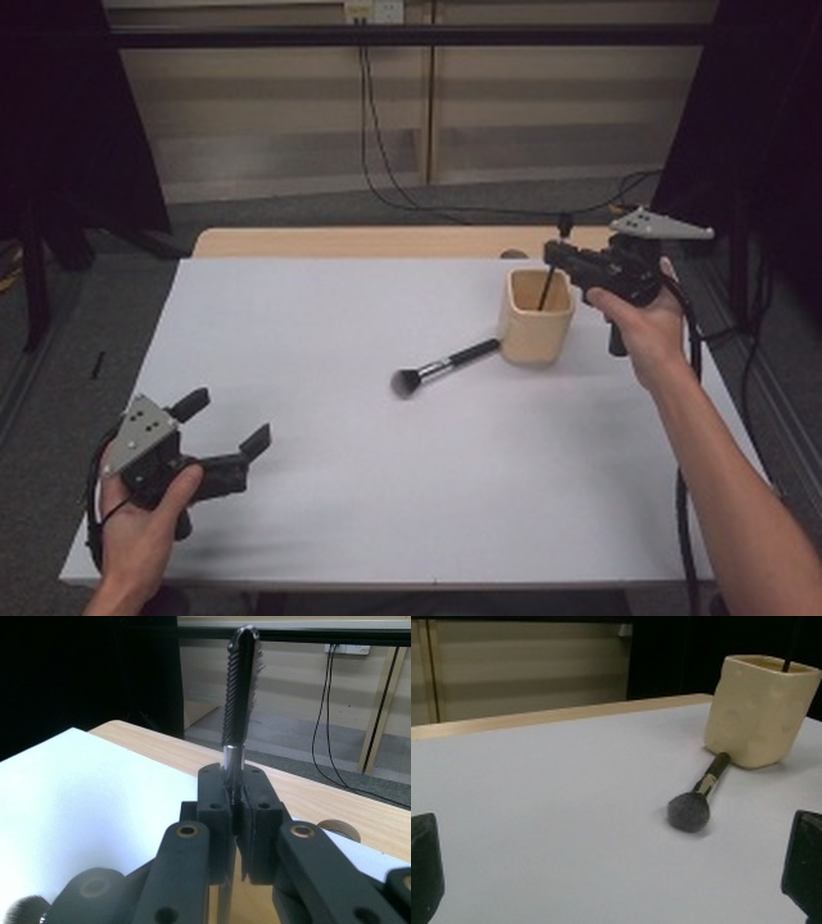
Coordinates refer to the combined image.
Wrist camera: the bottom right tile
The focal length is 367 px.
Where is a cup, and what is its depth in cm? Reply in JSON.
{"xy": [764, 709], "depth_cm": 37.4}
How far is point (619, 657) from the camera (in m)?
1.841
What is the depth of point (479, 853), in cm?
25.8
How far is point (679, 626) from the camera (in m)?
1.339
